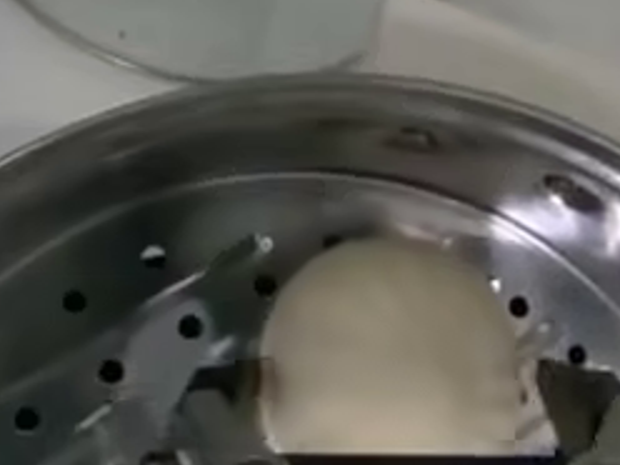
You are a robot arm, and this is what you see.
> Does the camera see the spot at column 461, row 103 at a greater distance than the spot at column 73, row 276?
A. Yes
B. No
B
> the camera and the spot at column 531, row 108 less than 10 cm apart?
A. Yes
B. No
B
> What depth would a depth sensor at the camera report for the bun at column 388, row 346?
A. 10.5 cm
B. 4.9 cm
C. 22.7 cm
C
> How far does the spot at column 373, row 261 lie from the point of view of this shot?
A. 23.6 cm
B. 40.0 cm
A
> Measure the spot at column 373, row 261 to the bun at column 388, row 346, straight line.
2.5 cm
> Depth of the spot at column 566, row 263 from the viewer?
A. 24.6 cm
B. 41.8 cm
A
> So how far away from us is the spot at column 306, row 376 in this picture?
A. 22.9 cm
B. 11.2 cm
A
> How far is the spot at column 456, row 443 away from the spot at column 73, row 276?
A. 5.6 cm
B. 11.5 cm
B
